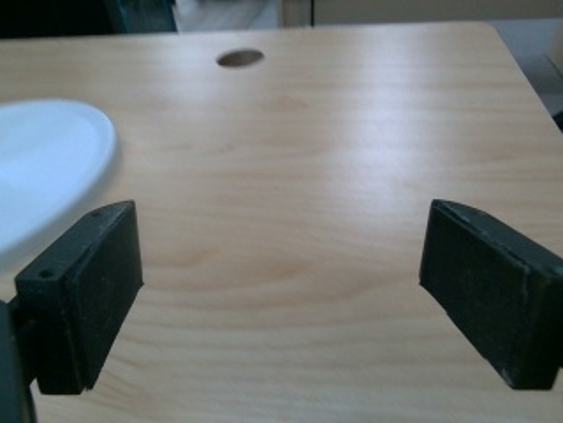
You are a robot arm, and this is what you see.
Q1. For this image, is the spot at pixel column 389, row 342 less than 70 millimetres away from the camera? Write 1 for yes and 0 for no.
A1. 0

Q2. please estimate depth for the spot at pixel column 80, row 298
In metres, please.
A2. about 0.067 metres

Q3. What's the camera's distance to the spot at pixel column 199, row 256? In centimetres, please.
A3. about 19.9 centimetres

